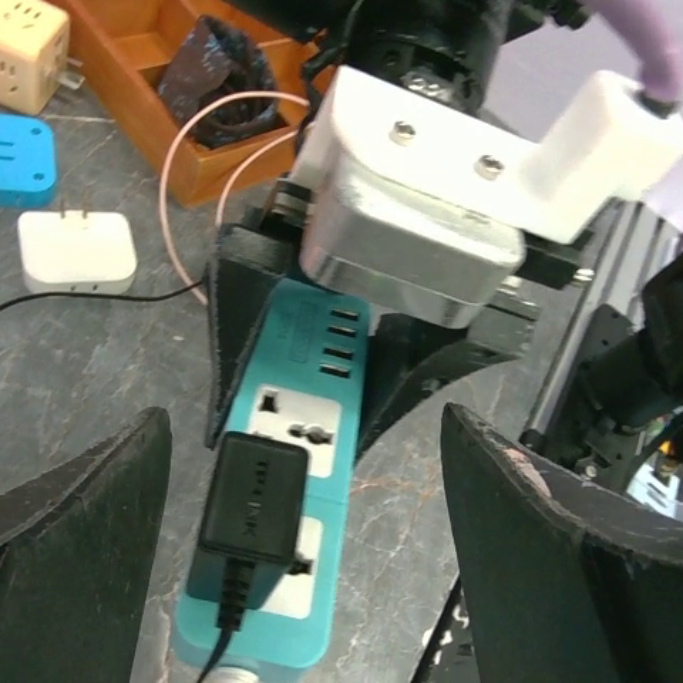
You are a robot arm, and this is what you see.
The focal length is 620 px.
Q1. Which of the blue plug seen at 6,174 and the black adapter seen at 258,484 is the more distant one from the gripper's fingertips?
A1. The blue plug

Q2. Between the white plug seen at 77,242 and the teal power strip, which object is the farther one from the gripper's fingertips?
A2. The white plug

